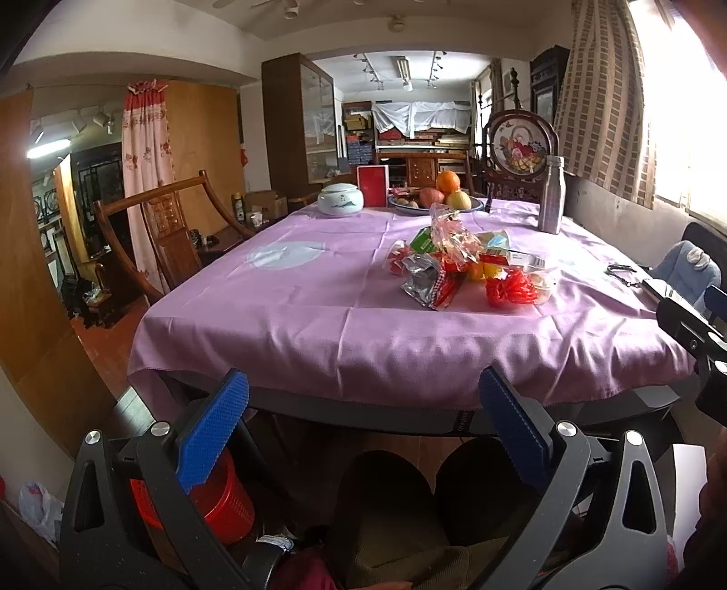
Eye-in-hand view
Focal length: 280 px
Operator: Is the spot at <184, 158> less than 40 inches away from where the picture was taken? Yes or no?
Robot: no
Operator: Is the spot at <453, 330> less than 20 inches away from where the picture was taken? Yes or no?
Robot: yes
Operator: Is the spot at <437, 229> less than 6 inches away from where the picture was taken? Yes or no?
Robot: no
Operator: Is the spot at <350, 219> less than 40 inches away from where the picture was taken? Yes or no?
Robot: yes
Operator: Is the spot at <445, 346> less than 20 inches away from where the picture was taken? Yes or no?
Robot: yes
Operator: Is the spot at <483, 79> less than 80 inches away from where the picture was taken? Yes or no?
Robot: no
